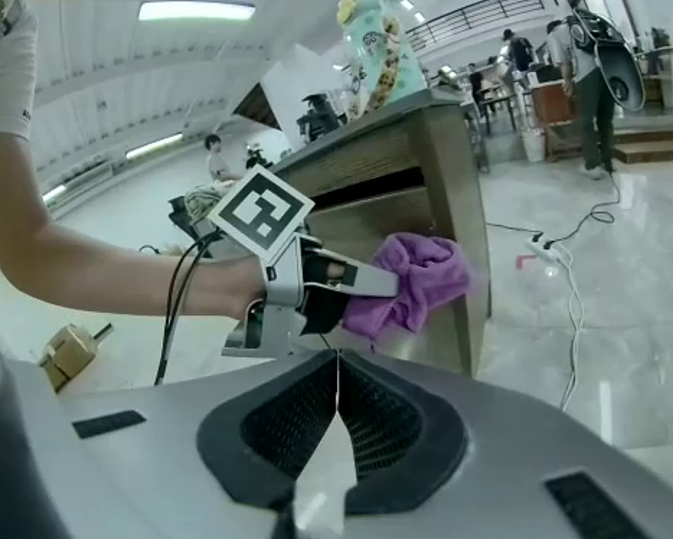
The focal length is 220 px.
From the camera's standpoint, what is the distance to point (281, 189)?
164 mm

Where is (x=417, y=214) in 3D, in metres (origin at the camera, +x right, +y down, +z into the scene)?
(0.090, -0.061, 0.229)

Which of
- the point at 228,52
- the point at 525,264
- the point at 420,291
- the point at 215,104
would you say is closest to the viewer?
the point at 420,291

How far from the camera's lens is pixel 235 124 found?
4579mm

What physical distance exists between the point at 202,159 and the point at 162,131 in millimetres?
1506

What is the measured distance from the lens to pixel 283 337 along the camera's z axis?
0.597 ft

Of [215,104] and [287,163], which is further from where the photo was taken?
[215,104]

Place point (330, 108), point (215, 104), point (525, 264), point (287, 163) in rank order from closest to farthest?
1. point (287, 163)
2. point (330, 108)
3. point (525, 264)
4. point (215, 104)

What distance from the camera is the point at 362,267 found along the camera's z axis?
196 mm

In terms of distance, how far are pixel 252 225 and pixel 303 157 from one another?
14.8 cm

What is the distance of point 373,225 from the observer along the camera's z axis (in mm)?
272

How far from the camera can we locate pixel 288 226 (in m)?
0.161

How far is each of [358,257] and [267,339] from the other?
0.189 m

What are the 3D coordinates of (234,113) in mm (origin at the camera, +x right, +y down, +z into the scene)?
(-2360, -3504, 3963)

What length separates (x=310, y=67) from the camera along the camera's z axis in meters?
2.613

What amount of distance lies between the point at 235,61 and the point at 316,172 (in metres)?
3.705

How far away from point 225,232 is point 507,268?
3.711 feet

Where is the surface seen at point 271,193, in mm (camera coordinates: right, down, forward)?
(-51, -59, 162)

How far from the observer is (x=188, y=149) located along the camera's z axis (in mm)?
4162

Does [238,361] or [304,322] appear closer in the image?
[304,322]

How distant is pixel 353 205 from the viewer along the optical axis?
269mm

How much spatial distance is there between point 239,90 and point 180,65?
5.907 ft

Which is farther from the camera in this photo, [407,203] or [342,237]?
[342,237]
